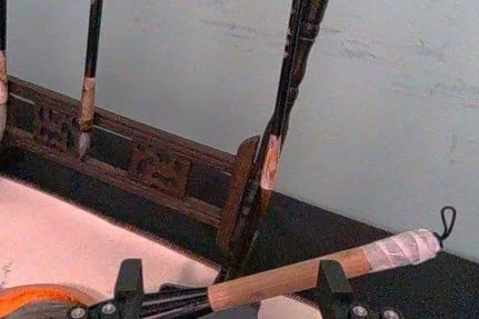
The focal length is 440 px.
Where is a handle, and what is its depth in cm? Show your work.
Pixel: (415, 246)
Opposite edges: (207, 296), (438, 241)
Size in pixels = sqrt((438 - 207)**2 + (296 - 241)**2) = 237 px
Physical size ~ 11.4 cm
Depth = focal length * physical size / size in pixels = 440 * 11.4 / 237 = 21.2 cm
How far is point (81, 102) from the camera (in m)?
0.32
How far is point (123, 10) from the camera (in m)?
0.48
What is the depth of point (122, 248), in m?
0.35
